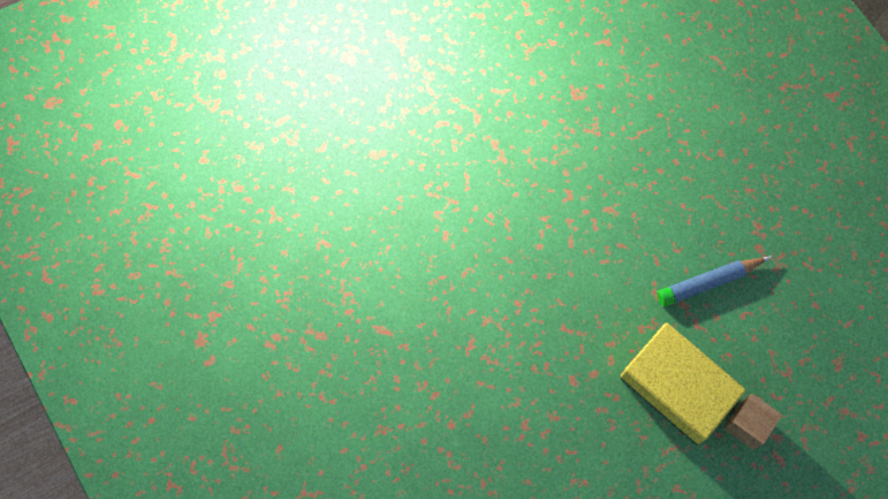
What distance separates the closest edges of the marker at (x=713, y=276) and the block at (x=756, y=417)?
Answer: 12 cm
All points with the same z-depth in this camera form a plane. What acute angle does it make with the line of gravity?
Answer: 70 degrees
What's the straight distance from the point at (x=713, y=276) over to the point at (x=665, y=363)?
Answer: 12 cm
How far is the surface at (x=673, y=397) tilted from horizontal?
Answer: 1 degree
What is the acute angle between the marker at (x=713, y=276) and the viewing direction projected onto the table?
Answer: 69 degrees
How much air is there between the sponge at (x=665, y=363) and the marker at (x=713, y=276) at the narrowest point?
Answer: 3 cm
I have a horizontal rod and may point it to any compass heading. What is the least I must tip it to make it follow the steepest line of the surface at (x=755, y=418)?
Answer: 0 degrees
